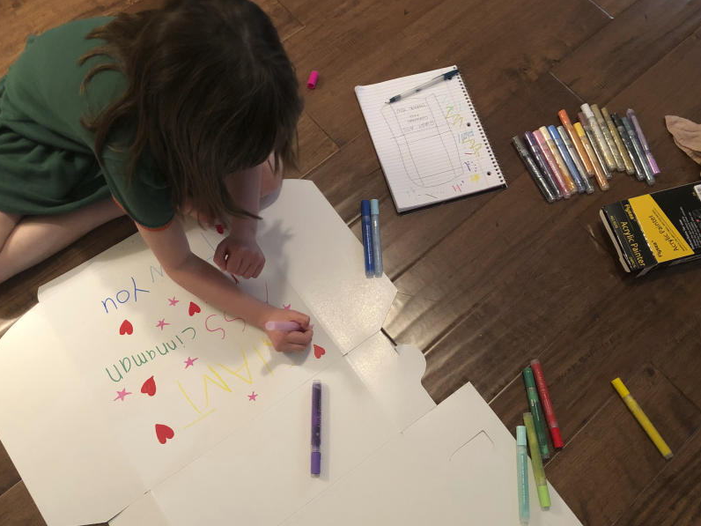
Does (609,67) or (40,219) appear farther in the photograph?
(609,67)

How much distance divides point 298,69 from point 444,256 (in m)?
0.43

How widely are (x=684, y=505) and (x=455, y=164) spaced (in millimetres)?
611

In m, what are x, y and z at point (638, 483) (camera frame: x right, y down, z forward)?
(0.41, 0.31, 0.80)

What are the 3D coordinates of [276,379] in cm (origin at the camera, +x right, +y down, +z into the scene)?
(-10, 16, 80)

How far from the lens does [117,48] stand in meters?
0.55

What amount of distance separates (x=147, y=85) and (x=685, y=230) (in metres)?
0.80

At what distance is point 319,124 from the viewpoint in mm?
977

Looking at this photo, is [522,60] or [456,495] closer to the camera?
[456,495]

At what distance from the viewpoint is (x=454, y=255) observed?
0.91 meters

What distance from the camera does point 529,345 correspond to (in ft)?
2.83

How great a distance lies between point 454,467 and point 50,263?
2.18 ft

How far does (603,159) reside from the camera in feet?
3.20

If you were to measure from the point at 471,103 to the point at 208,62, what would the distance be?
64 cm

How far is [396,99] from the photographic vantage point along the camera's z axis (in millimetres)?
991

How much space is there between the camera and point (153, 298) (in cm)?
84

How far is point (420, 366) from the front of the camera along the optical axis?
0.83 meters

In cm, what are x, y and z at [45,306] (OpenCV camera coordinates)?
(-44, 6, 83)

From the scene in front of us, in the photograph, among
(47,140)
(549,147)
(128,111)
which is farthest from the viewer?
(549,147)

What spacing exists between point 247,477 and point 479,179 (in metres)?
0.59

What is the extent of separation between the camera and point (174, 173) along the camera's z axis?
0.56 meters

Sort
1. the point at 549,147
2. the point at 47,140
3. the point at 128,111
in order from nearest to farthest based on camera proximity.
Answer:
the point at 128,111 < the point at 47,140 < the point at 549,147
